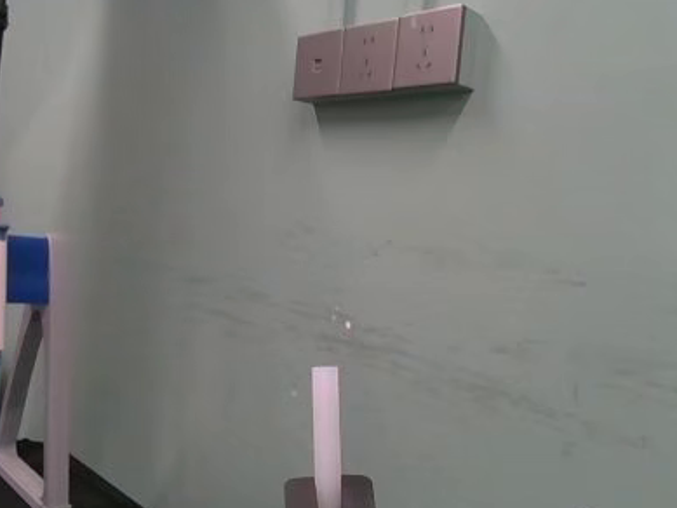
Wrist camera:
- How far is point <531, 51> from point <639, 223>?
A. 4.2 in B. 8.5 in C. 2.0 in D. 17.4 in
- B. 8.5 in
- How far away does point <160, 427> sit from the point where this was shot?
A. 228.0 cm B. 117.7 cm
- B. 117.7 cm
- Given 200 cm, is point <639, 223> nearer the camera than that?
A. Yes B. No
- A. Yes
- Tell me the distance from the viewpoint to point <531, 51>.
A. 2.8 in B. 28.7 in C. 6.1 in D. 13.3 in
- B. 28.7 in
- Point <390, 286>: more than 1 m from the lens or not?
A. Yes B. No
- B. No
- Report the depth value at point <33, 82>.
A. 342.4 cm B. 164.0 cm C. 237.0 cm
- B. 164.0 cm
